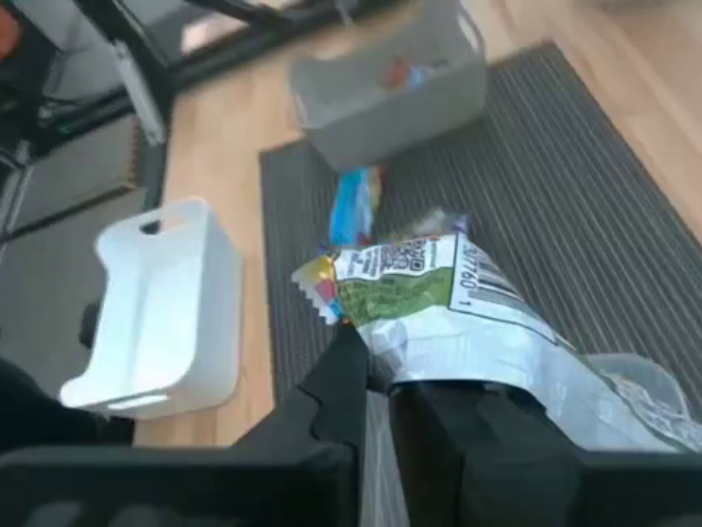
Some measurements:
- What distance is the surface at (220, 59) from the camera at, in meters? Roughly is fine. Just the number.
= 0.72
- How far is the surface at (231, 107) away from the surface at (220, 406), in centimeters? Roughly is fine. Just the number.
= 43
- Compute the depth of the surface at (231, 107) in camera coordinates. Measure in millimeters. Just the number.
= 671
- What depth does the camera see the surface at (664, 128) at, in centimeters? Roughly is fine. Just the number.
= 43
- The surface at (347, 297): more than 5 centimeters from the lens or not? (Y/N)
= Y
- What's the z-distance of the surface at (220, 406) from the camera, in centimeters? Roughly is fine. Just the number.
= 43
